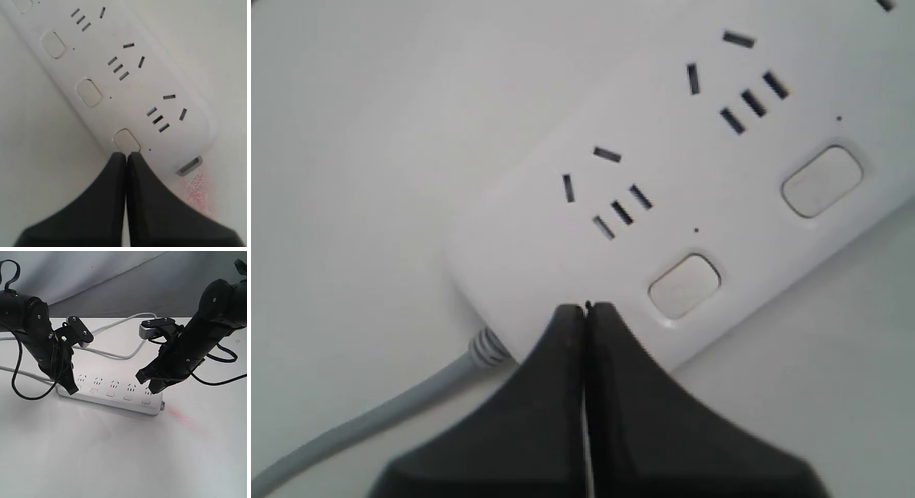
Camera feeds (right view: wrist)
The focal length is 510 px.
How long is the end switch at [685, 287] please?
18 mm, roughly.
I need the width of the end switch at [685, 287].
11 mm
